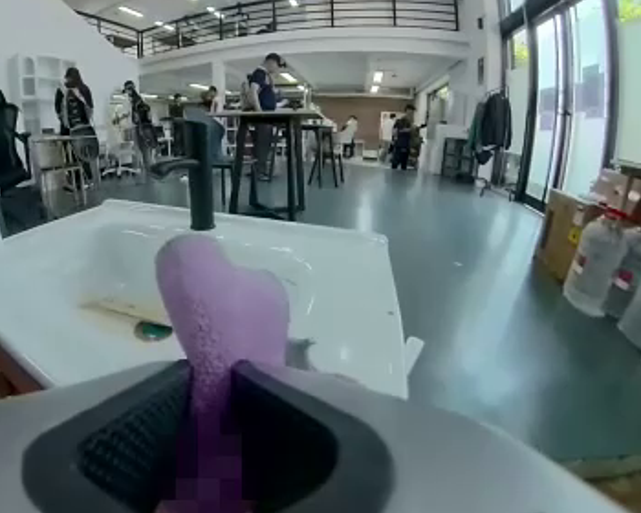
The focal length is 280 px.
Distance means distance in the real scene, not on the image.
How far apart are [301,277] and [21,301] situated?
1.097 feet

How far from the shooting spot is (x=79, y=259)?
328 millimetres

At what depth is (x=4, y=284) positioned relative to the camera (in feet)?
0.62

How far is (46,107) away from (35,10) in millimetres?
1480

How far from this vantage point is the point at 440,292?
1.40 meters

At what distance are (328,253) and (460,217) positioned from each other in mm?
2686

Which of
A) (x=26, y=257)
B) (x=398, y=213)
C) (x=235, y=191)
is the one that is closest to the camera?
(x=26, y=257)

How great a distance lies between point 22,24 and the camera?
54.12 inches

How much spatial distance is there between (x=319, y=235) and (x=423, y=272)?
126.3cm

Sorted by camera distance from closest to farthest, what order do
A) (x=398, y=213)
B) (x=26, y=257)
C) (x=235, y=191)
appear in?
(x=26, y=257)
(x=235, y=191)
(x=398, y=213)

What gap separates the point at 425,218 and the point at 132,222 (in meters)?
2.46

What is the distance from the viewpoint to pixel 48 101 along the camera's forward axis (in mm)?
2115

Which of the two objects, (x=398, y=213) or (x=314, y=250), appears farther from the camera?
(x=398, y=213)

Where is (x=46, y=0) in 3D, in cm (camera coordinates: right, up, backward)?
(-339.2, 361.2, -155.9)

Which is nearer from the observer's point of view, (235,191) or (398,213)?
(235,191)

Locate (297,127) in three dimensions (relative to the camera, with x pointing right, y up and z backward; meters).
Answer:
(-0.114, 0.839, -1.716)

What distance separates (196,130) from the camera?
1.173ft

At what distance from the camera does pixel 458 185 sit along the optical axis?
14.556ft

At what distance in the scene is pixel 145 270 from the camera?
1.263 ft

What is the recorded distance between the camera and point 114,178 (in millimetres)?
3230

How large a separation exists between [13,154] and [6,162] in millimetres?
89

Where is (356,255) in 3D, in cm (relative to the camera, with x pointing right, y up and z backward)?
(4.9, 0.1, -39.8)

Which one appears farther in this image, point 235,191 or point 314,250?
point 235,191
